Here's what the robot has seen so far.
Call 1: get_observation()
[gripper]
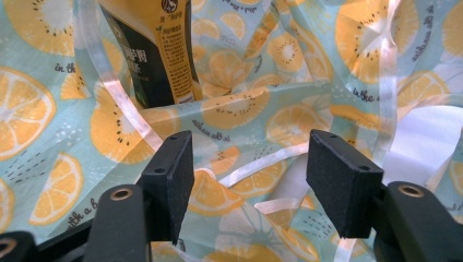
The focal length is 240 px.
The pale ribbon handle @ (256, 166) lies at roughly 16.0 cm from the camera.
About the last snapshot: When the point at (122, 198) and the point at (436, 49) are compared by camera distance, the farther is the point at (436, 49).
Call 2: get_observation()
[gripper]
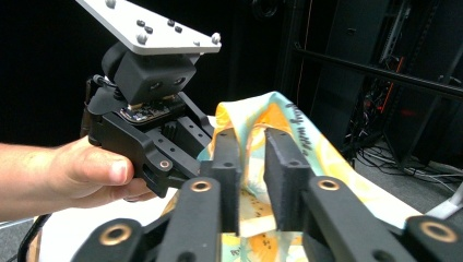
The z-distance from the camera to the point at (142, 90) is 16.2 cm.
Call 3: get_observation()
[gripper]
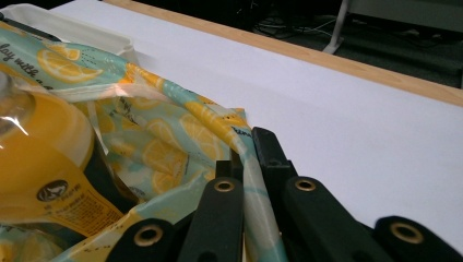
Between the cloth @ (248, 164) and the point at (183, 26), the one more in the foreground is the cloth @ (248, 164).
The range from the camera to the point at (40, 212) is 10.5 cm.
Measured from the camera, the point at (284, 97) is 30.7 cm away.
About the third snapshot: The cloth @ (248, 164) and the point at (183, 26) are 43.1 cm apart.
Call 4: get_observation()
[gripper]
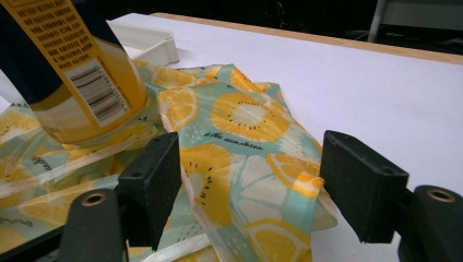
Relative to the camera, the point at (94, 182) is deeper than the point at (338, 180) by 9.3 cm.
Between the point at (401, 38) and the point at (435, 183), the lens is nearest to the point at (435, 183).
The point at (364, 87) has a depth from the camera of 27.1 cm.
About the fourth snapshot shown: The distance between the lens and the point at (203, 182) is 10.4 cm.
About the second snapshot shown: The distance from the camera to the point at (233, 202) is 7.6 cm.
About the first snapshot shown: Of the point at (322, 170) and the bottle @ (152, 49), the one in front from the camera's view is the point at (322, 170).
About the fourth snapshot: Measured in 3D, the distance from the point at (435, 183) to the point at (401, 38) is 193.6 cm.
